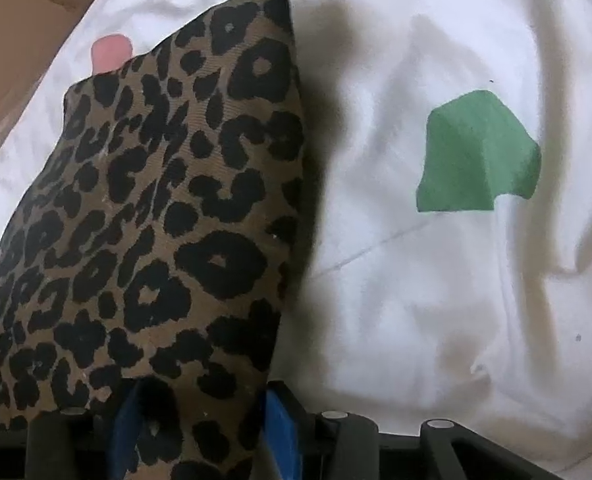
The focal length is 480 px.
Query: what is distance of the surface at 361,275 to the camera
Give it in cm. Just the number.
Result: 14.4
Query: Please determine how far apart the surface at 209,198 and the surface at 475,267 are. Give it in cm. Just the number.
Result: 8.3
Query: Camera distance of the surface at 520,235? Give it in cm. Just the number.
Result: 11.4
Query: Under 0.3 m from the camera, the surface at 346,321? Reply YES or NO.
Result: YES
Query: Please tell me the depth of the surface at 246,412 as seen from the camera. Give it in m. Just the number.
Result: 0.139
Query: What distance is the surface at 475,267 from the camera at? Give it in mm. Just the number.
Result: 123
